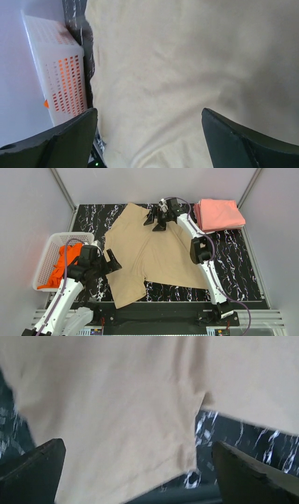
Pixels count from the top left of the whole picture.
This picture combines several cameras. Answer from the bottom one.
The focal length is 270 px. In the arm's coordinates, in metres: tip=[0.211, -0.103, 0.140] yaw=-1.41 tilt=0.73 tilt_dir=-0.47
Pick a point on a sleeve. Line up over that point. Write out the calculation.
Sleeve: pixel (127, 449)
Spot straight below the gripper: (77, 395)
Error right in the picture ≈ 0.053 m
Error up in the picture ≈ -0.068 m
Picture right, in the arm's axes = (cos(yaw), sin(yaw)) = (cos(-1.41), sin(-1.41)) = (0.160, -0.987)
Picture up, in the arm's axes = (-sin(yaw), cos(yaw)) = (0.987, 0.160)
Move = error right × picture right + error up × picture up = 0.053 × (0.160, -0.987) + (-0.068) × (0.987, 0.160) = (-0.059, -0.063) m
Target = tip + move = (0.211, -0.103) + (-0.059, -0.063) = (0.152, -0.166) m
Length of the move = √((-0.059)² + (-0.063)²) = 0.086 m
Lined up before the move (within 0.02 m)? 0.086 ≥ 0.02, so no
